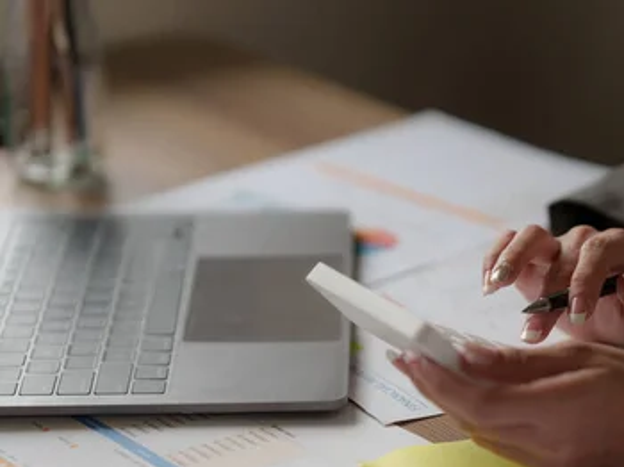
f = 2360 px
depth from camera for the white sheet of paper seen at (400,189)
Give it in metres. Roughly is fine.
1.39 metres from the camera.

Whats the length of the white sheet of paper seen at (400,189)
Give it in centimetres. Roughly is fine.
My estimate is 28 centimetres.

